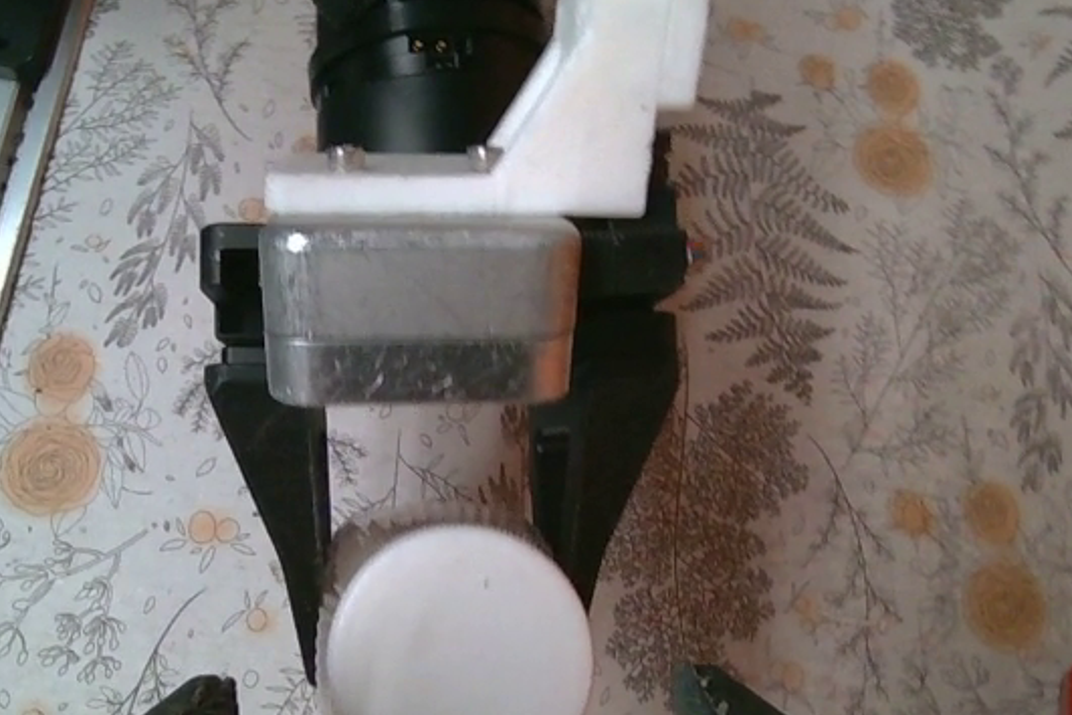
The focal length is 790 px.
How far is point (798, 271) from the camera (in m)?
0.363
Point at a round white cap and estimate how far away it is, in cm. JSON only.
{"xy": [457, 653], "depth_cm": 11.2}
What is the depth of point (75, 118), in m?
0.343
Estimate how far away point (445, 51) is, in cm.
16.8
